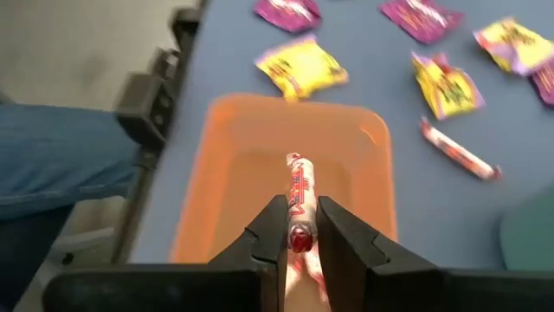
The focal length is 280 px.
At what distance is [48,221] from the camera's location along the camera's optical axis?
518mm

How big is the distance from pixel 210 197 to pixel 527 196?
11.01 inches

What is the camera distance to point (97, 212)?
1.00 meters

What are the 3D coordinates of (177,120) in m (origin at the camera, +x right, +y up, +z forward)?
(-0.098, 0.035, 0.266)

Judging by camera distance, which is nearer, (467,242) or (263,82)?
(467,242)

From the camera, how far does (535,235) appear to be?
188mm

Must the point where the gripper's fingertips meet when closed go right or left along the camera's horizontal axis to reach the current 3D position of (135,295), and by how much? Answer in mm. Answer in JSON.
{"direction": "left", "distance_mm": 29}

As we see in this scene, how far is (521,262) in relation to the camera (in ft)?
0.65

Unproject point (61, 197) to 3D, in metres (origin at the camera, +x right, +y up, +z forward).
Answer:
(-0.372, -0.068, 0.471)

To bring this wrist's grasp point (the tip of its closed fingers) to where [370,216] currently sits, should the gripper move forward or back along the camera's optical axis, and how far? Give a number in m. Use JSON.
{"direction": "forward", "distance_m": 0.092}

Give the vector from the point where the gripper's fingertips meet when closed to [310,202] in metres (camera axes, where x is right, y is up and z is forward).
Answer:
(0.002, 0.000, 0.004)

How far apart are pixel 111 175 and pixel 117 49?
3.866 feet

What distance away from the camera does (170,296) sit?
3.6 centimetres

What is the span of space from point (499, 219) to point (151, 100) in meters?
0.31

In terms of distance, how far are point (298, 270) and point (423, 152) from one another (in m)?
0.16

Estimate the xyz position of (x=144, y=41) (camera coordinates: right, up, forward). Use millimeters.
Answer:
(-689, 586, 1407)

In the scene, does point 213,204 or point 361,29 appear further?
point 361,29

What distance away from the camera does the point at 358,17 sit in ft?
1.15

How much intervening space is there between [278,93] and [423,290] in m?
0.26

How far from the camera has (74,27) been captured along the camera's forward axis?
1433mm

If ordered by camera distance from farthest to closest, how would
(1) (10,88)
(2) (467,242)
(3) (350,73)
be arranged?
(1) (10,88) → (3) (350,73) → (2) (467,242)

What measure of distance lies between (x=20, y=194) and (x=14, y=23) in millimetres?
1542

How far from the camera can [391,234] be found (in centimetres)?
16.4

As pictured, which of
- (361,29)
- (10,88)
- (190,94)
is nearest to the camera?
(190,94)

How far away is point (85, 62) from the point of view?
1.32 m

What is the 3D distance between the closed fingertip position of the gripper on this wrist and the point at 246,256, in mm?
52

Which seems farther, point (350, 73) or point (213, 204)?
point (350, 73)
